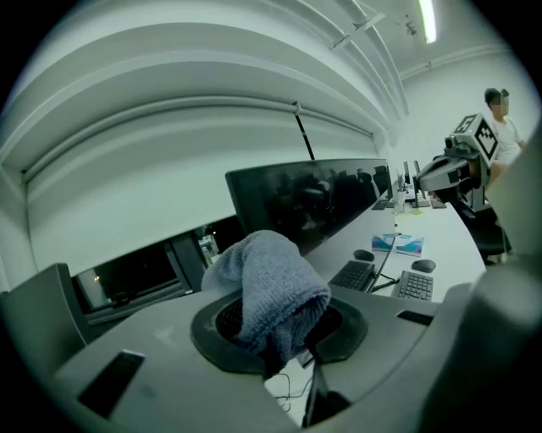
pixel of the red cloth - red cloth not visible
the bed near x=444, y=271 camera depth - not visible
